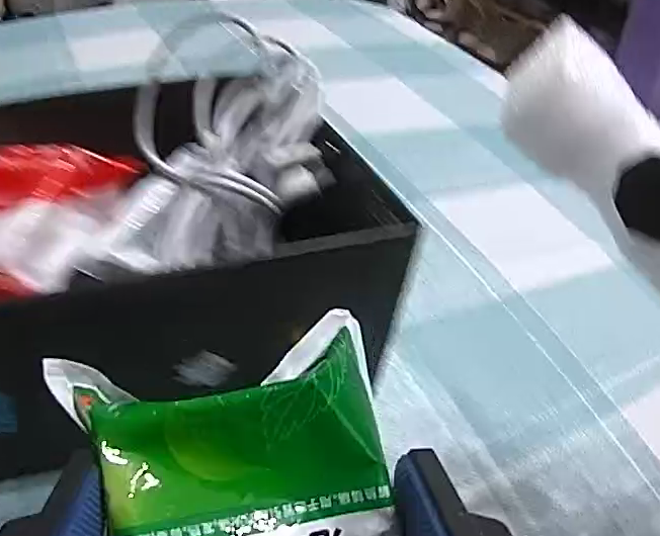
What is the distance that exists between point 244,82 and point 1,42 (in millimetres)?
357

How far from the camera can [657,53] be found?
121.1cm

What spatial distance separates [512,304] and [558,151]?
164 mm

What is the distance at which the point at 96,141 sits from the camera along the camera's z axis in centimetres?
23.7

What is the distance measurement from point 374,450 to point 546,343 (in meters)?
0.170

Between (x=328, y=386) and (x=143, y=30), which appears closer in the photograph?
(x=328, y=386)

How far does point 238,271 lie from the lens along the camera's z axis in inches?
6.21

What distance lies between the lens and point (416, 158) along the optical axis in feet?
1.234

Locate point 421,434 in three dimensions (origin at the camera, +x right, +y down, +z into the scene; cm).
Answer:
(3.4, 5.9, 21.7)

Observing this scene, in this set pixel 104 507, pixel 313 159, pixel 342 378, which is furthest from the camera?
pixel 313 159

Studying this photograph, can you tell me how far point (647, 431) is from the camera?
0.233m

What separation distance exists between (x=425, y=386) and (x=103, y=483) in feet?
0.499

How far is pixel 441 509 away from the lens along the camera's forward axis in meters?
0.100

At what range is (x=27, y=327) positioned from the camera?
13.9cm

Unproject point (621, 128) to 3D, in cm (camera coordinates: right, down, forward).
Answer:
(6.5, -3.1, 12.4)

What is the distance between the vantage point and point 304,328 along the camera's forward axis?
0.604 feet

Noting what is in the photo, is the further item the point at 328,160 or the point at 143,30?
the point at 143,30

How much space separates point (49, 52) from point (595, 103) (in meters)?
0.455

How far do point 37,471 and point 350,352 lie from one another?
0.385 feet

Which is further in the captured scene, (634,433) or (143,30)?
(143,30)

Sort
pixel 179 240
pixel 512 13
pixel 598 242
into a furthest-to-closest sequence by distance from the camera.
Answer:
pixel 512 13 → pixel 598 242 → pixel 179 240

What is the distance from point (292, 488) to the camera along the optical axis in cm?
11.3

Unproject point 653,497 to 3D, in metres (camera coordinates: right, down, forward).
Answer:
(0.129, 0.086, 0.207)
